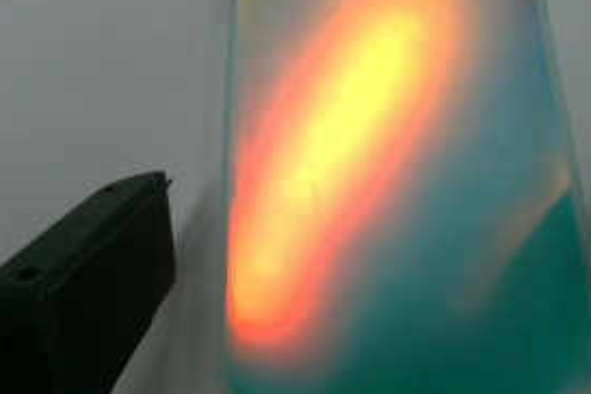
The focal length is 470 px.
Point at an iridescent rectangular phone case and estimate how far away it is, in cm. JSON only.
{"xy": [408, 286], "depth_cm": 9.5}
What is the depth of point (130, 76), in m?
0.117
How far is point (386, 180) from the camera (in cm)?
10.7
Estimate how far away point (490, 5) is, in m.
0.119
